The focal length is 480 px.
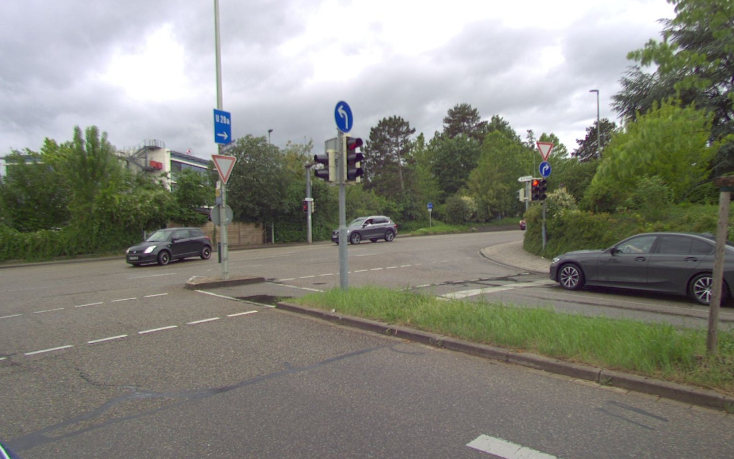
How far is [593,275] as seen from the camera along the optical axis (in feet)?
35.5

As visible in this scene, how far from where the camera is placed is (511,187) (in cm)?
5350

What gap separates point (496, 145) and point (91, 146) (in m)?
41.0

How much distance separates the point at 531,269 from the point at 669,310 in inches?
313

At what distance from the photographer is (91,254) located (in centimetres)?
3100

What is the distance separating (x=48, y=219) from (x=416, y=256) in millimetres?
26319

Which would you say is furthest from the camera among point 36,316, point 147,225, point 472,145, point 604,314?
point 472,145

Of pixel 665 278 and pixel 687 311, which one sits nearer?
pixel 687 311

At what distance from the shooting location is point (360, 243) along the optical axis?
29363 millimetres

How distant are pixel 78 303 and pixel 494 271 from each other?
12.2 meters

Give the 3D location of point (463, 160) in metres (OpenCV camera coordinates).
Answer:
(15.52, -10.72, 76.52)

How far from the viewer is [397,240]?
102 feet

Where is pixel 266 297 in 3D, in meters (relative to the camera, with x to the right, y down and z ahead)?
(-2.28, 1.51, 11.23)

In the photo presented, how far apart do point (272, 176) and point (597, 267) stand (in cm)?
2922

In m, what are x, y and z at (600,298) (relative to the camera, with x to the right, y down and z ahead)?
(5.18, 1.49, 10.45)

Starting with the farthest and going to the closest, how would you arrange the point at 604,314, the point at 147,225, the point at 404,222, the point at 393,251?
1. the point at 404,222
2. the point at 147,225
3. the point at 393,251
4. the point at 604,314

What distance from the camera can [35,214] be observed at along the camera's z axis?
33466 mm

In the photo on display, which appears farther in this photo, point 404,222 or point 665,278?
point 404,222

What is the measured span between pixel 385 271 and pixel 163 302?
7.65m

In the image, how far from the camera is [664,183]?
631 inches

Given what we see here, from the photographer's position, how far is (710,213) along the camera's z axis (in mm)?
15627

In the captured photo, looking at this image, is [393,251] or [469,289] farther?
[393,251]

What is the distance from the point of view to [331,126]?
902cm
